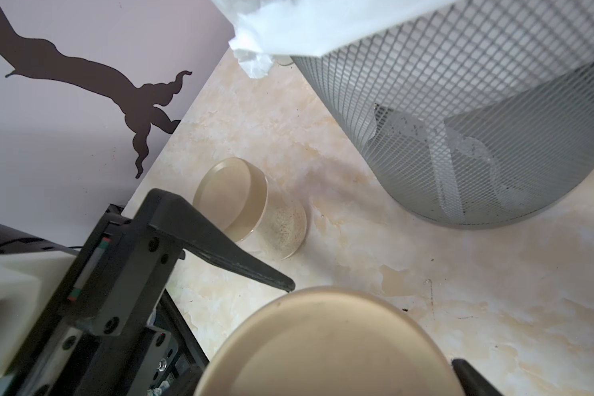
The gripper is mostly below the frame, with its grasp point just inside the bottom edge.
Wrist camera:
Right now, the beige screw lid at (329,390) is 12 mm from the gripper tips.
